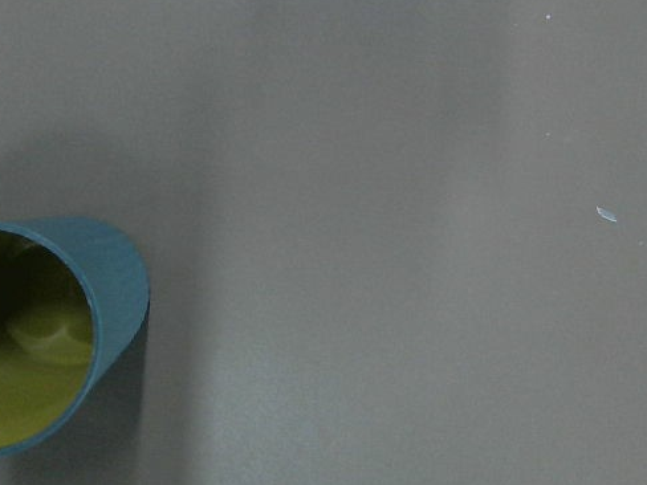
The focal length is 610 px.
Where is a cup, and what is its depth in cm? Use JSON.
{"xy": [17, 312], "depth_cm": 30.7}
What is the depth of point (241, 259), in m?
0.318
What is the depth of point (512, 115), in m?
0.330
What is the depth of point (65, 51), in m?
0.312
